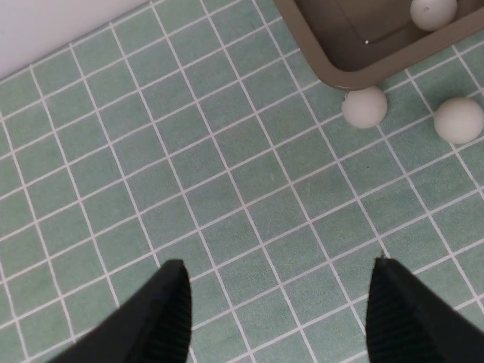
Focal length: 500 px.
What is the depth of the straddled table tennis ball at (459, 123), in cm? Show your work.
Physical span ≈ 3.9 cm
Edge pixels: (459, 97), (459, 143)
Span in the image = 143 − 97 = 46 px
Distance = focal length × physical span / span in the image = 500 × 3.9 / 46 = 42.4 cm
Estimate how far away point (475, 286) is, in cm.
42.0
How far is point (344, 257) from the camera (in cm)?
44.1
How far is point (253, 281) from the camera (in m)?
0.448
